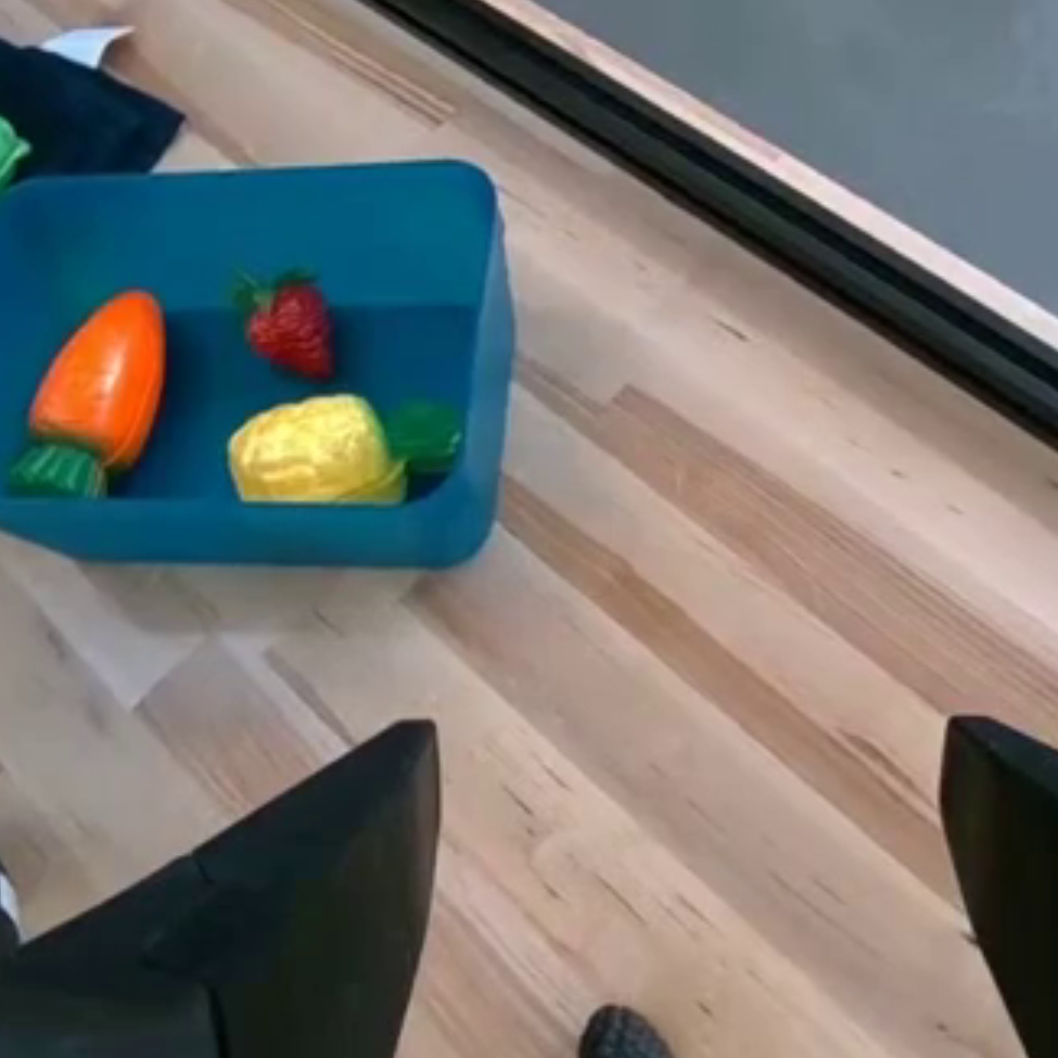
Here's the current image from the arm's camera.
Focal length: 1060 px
Q: If the carrot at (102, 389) slid into the strawberry at (291, 307), which way would the strawberry at (291, 307) get knocked from the camera's view, right or left?
A: Right.
Q: Zoomed in at the bottom of this image and scrolling up, which of the carrot or the blue tupperware comes into view first?
A: The carrot.
Q: Working right-to-left across the frame, which of the carrot and the blue tupperware gets handled last, the carrot or the blue tupperware?
A: The carrot.
Q: Suppose you tipped the photo onto its side so its top edge faced right. Which of the carrot or the blue tupperware would sit nearer the left edge?
A: The carrot.
